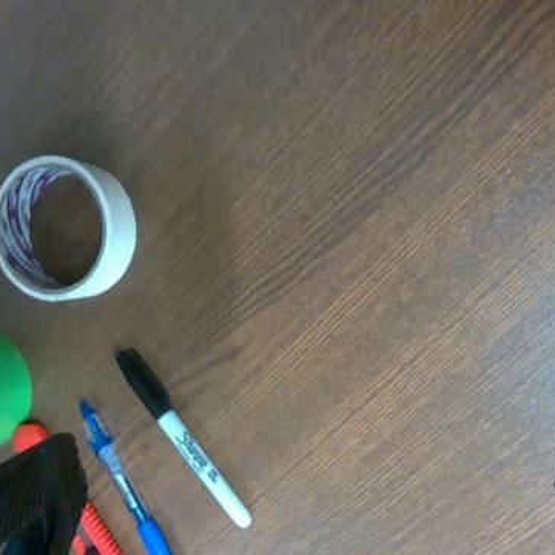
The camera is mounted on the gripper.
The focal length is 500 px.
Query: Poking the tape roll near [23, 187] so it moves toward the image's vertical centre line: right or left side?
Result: Left
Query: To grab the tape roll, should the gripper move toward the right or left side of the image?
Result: Left
